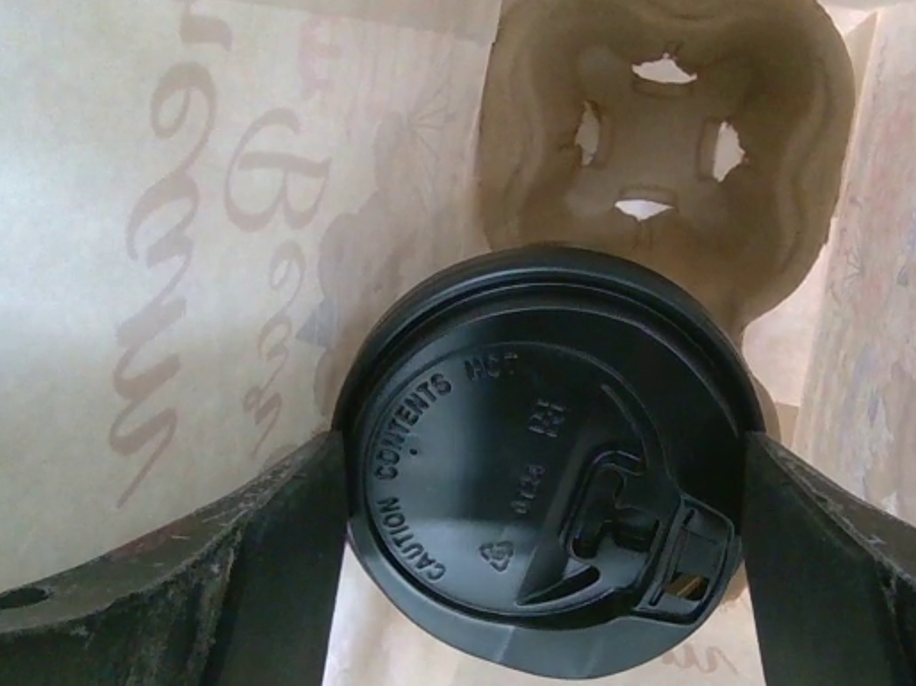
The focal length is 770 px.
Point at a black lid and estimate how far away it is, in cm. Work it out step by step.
Position in the image: (549, 410)
Opposite edges: (508, 665), (577, 250)
Size in pixels = sqrt((577 - 508)^2 + (665 - 250)^2) = 421 px
Physical size: about 8.2 cm
Distance from the camera = focal length * physical size / size in pixels = 770 * 8.2 / 421 = 15.0 cm
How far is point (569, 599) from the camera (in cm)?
14.8
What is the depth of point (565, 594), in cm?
14.8
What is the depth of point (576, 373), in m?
0.14
